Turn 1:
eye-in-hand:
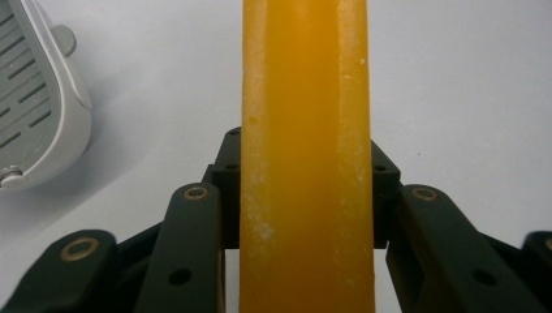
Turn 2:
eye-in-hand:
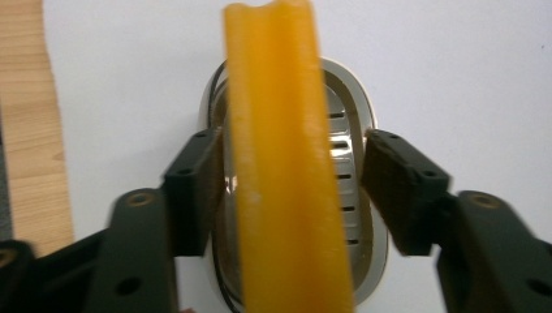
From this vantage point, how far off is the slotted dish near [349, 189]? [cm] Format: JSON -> {"result_cm": 13.2}
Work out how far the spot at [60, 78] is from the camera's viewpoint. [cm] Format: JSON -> {"result_cm": 17.2}
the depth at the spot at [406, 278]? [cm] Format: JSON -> {"result_cm": 18.0}
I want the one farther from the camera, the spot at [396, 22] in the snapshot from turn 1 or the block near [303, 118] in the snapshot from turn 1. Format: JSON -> {"result": "spot at [396, 22] in the snapshot from turn 1"}
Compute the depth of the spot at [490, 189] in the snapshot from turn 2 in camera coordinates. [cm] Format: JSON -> {"result_cm": 20.0}
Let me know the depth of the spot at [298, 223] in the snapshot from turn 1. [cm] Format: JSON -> {"result_cm": 7.0}
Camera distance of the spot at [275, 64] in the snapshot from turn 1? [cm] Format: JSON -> {"result_cm": 7.2}
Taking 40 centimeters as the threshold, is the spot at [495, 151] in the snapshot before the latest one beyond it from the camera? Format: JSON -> {"result": false}
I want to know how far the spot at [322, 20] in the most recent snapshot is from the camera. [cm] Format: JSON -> {"result_cm": 20.1}
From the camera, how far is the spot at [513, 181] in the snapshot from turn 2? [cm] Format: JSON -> {"result_cm": 20.3}
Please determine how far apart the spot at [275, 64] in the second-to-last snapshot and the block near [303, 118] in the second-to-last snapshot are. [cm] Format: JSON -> {"result_cm": 1.6}
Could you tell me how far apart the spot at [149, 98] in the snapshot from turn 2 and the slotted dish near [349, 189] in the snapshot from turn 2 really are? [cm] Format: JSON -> {"result_cm": 13.2}
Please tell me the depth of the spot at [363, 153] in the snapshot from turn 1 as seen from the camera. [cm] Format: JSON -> {"result_cm": 7.2}
